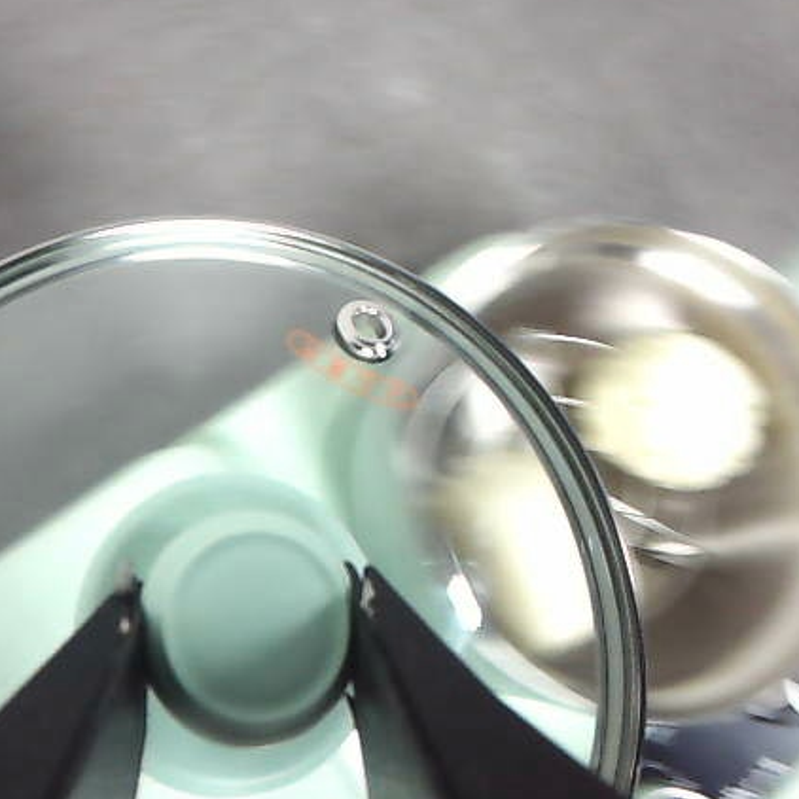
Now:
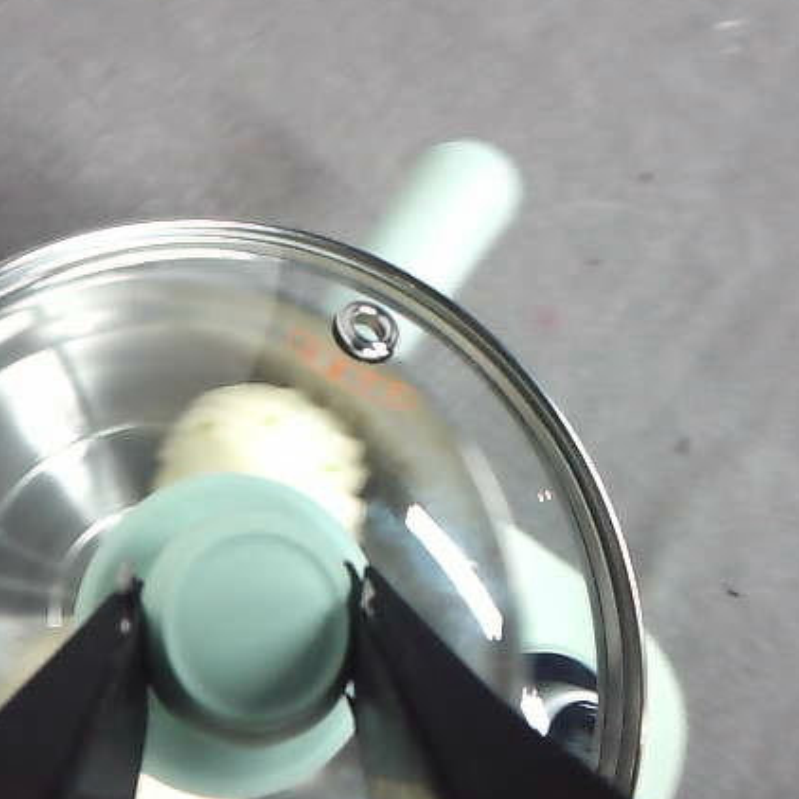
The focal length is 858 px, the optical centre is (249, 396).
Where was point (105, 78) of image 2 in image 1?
[519, 86]
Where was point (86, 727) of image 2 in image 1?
on the gripper
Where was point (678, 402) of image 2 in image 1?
out of view
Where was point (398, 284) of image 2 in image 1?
moved
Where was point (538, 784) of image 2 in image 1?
on the gripper
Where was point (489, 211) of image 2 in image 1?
out of view
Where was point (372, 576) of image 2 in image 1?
on the gripper
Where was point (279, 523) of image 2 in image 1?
moved
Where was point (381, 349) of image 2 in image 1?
moved
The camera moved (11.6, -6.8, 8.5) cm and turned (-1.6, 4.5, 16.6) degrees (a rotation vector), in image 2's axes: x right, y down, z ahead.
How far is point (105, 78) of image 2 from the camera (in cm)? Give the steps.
Match in image 1: (519, 86)
Lens distortion: small
Without the rotation = (519, 86) rotated by (1.6, -4.5, -16.6) degrees = (348, 10)
Disparity in x = 348 - 105 = 243 px
Pixels from centre = 348 - 249 = 99 px
Depth = (focal length × move right - pixels from centre × move ahead) / disparity = (858 × 11.6 - 99 × 8.5) / 243 = (9952.8 - 841.5) / 243 = 9111.3 / 243 = 37.5 cm
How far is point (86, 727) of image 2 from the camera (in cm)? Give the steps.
Match in image 1: it moves with the camera, so can't triangulate
Depth by eye ≈ 8.3 cm
